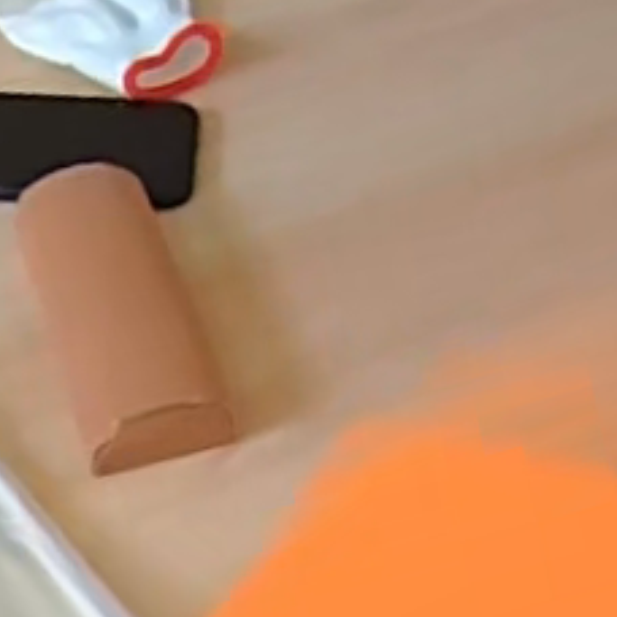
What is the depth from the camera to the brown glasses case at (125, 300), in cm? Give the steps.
Edges: (66, 169), (169, 460)
True size across the line of sight ≈ 14.3 cm
Size in the image = sqrt((169 - 66)^2 + (460 - 169)^2) = 309 px
Focal length ≈ 1510 px
Depth = focal length * true size / size in the image = 1510 * 14.3 / 309 = 69.9 cm
